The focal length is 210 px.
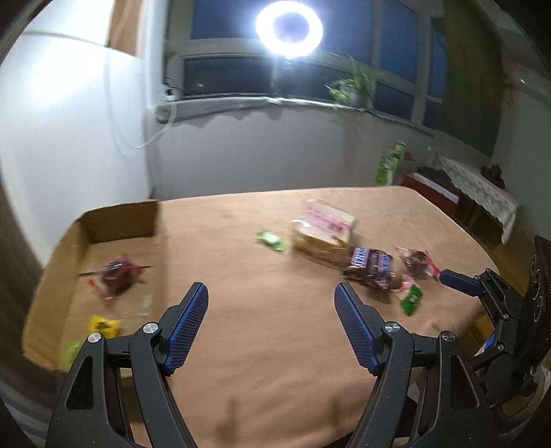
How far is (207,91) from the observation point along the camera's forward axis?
1.22 m

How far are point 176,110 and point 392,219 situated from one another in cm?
75.7

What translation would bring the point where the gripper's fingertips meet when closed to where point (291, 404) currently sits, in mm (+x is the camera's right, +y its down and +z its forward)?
(18, 122, 9)

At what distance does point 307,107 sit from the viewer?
746 millimetres

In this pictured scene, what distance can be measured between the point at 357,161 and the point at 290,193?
68.7 cm

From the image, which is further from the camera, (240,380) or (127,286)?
(127,286)

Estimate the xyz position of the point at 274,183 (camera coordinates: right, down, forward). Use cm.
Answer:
(1.4, -19.9, 90.1)

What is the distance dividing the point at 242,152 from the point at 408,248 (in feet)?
2.22

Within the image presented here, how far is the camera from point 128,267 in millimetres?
221

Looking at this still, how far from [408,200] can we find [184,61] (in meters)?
1.55

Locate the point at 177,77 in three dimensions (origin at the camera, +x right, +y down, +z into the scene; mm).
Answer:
(-636, -1032, 1056)

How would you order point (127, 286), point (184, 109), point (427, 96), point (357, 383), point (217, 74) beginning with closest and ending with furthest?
point (357, 383)
point (127, 286)
point (184, 109)
point (217, 74)
point (427, 96)

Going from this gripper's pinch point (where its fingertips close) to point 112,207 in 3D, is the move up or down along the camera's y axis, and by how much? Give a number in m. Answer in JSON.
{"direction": "up", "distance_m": 0.070}

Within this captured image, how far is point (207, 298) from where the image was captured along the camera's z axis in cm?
11.2

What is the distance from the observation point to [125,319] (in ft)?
0.61

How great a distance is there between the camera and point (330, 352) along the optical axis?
0.602 feet

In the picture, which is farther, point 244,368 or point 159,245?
point 159,245

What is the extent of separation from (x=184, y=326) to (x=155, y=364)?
0.03 metres

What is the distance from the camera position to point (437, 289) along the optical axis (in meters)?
0.24

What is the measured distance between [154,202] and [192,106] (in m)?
0.55

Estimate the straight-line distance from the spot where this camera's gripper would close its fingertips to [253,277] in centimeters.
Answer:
13.9

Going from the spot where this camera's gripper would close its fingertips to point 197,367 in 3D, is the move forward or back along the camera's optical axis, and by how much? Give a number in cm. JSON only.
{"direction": "forward", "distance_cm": 3.3}

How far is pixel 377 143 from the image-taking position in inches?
36.40

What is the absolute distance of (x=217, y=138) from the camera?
0.73m

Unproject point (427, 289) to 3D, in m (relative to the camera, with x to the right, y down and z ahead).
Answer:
(0.238, 0.092, 0.247)

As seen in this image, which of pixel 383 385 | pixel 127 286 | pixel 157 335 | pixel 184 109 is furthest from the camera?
pixel 184 109

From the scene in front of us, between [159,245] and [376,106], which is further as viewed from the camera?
[376,106]
